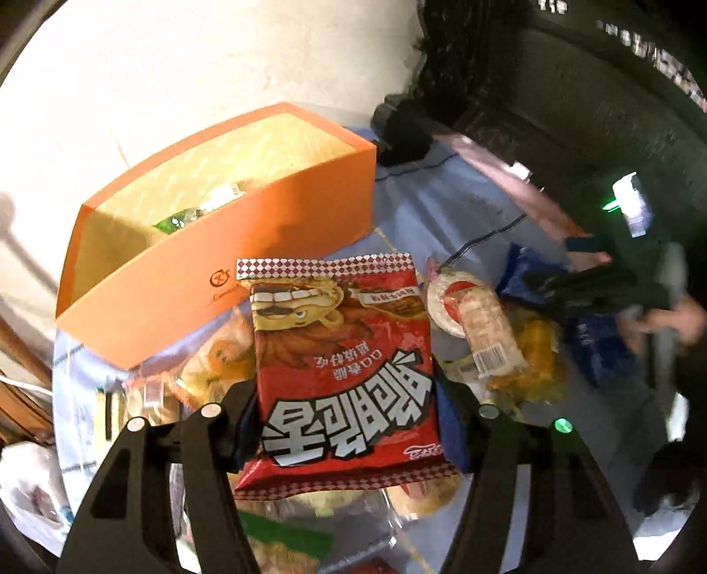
What's the camera depth reading for the spot at (489,192) (mm)?
roughly 368 millimeters
What's the camera depth reading for the spot at (375,435) (mm)?
roughly 82 millimeters
What's the camera depth reading for the spot at (248,478) (mm)?
roughly 74 millimeters
What's the camera depth reading for the spot at (403,168) (mm)?
roughly 400 millimeters
What's the camera depth reading for the spot at (452,472) (mm)?
roughly 80 millimeters
What's the camera depth reading for the spot at (507,121) (mm)?
roughly 325 millimeters
